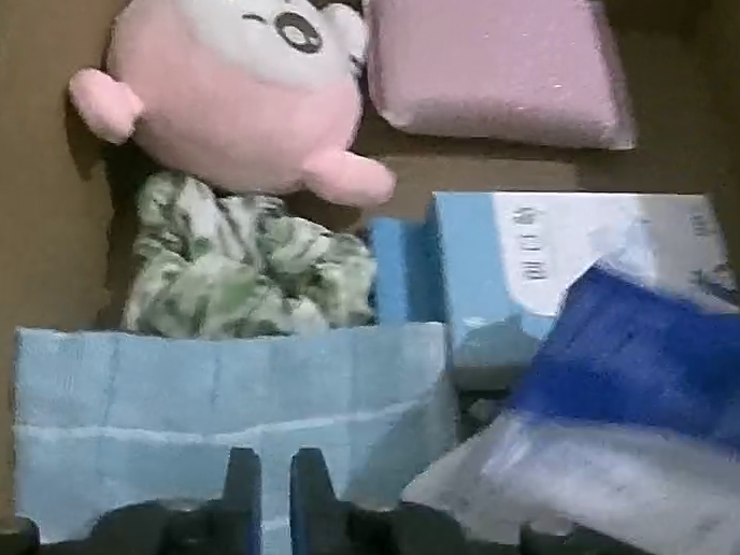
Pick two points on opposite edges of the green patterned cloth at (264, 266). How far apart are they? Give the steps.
Actual span: about 8.1 cm
Edge pixels: (133, 250), (373, 280)
Span in pixels = sqrt((373 - 133)^2 + (280 - 250)^2) = 242 px
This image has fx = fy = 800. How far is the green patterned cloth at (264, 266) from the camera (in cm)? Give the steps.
Distance from the camera = focal length * actual span / span in pixels = 800 * 8.1 / 242 = 26.8 cm
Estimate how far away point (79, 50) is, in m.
0.256
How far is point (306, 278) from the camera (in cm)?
26.0
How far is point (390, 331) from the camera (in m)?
0.240
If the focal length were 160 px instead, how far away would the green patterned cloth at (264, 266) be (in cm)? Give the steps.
Distance from the camera = focal length * actual span / span in pixels = 160 * 8.1 / 242 = 5.4 cm
